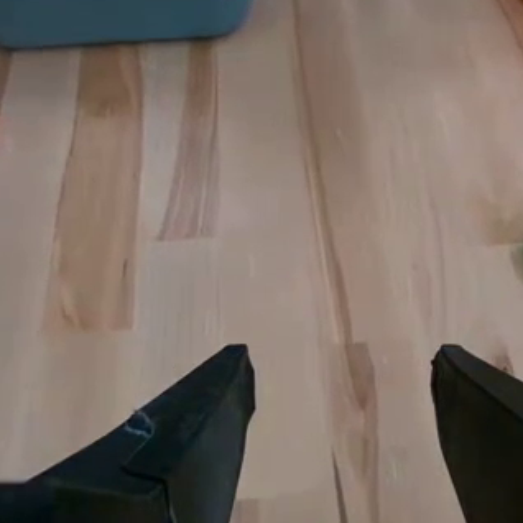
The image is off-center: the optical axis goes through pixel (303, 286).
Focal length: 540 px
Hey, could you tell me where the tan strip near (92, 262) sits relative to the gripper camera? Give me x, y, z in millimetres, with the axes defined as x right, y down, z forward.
(-105, -9, 271)

